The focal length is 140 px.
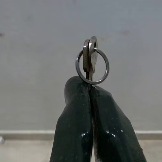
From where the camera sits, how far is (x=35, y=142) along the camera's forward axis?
0.795 meters

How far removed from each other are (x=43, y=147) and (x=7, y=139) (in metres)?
0.223

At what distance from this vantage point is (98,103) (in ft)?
0.225

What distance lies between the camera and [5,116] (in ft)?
2.282

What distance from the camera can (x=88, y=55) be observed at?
84 mm

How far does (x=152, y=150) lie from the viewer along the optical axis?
0.804 meters

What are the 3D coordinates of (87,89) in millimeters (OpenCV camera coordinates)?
(4, 5, 80)

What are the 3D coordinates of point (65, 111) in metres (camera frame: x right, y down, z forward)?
(-0.008, 0.015, 0.067)

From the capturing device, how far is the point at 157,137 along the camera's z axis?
867 mm

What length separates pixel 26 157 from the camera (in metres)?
0.738

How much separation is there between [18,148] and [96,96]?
87.4 centimetres

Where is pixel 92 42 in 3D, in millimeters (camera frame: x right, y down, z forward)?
(7, -24, 83)

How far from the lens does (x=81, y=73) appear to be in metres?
0.091

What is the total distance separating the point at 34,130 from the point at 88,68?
78.8cm

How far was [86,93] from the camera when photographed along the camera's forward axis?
0.076 metres

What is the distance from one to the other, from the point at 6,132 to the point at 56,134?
0.853m
